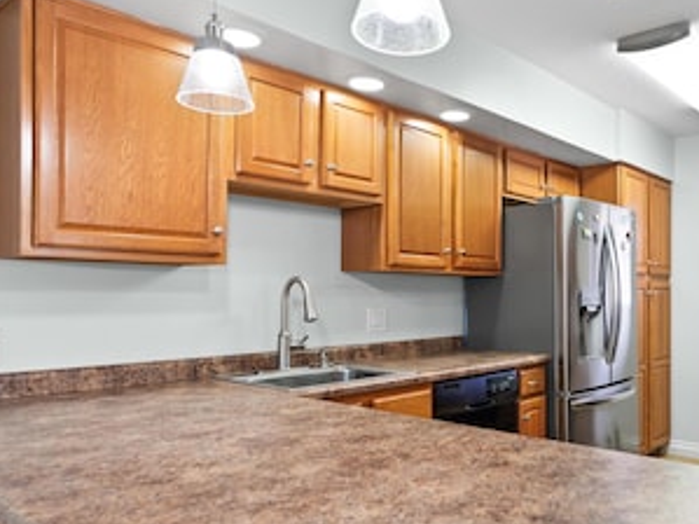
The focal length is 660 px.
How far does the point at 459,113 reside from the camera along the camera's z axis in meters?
3.19

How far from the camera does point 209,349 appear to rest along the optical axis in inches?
109

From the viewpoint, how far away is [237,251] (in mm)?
2885

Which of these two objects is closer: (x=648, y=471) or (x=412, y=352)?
(x=648, y=471)

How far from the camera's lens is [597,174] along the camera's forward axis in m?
4.25

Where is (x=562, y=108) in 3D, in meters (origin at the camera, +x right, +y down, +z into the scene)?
(1.19, -0.84, 3.59)

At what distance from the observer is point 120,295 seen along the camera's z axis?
100 inches

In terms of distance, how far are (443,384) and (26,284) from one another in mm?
1527

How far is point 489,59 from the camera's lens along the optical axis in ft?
10.4

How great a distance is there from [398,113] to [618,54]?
1149mm

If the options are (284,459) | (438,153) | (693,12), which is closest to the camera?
(284,459)

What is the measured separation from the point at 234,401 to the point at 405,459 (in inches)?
36.3

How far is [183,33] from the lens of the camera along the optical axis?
8.00ft

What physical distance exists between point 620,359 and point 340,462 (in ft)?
9.72

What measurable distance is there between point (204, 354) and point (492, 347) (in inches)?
64.1

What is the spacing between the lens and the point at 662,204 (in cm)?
460

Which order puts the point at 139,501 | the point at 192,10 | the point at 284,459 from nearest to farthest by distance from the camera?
1. the point at 139,501
2. the point at 284,459
3. the point at 192,10

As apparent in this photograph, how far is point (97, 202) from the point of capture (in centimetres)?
221

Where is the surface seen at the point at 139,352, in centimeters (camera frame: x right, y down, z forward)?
(-73, 34, 256)

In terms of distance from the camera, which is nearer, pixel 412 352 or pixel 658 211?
pixel 412 352

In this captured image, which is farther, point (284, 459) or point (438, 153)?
point (438, 153)

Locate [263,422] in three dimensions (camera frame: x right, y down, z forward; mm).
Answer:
(-191, 383, 1608)

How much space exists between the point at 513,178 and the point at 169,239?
6.94 feet
